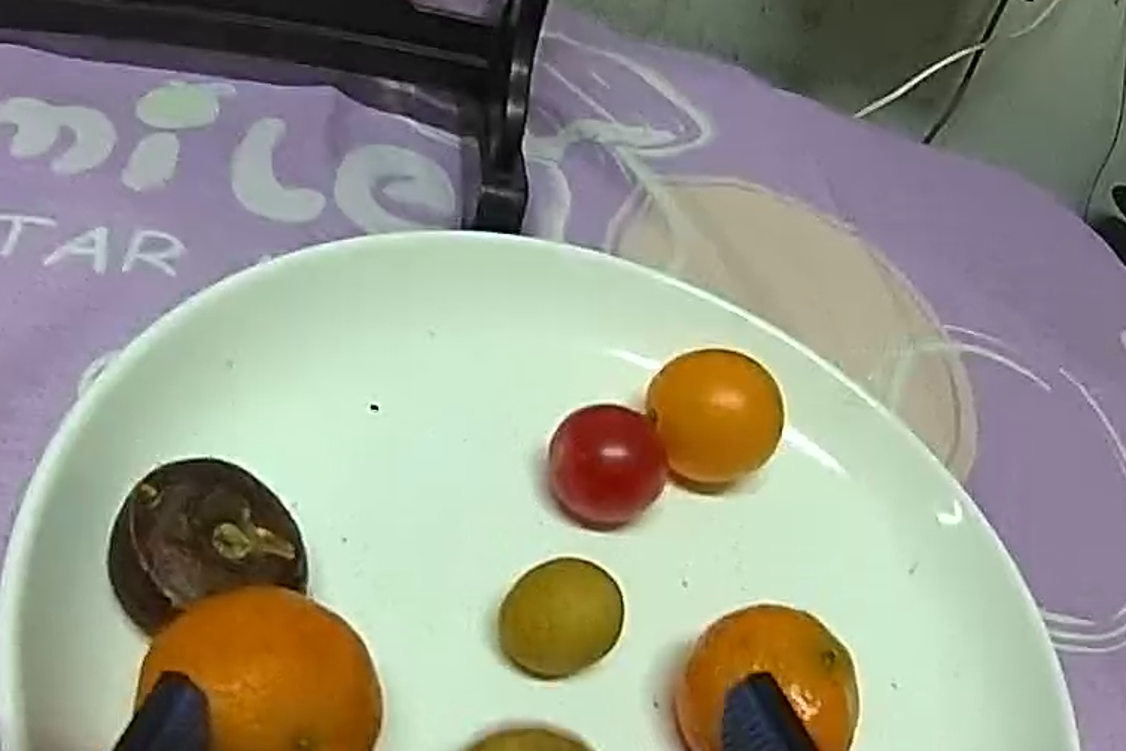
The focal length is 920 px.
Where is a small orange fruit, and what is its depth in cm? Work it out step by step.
Location: (712, 414)
Edges: (694, 350), (742, 482)
Apparent span = sqrt((742 - 694)^2 + (482 - 350)^2) = 140 px
Real span: about 3.9 cm
Depth = focal length * real span / apparent span = 920 * 3.9 / 140 = 25.6 cm
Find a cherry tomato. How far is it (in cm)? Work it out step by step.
Location: (605, 467)
Edges: (607, 404), (607, 529)
Apparent span = 529 - 404 = 125 px
Real span: about 3.1 cm
Depth = focal length * real span / apparent span = 920 * 3.1 / 125 = 22.8 cm
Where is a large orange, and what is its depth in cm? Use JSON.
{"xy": [267, 707], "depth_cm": 14.0}
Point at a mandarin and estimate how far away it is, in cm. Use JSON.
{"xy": [770, 644], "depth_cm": 18.3}
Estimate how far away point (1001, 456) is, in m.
0.303
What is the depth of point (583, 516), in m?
0.230
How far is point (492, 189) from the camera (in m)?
0.306
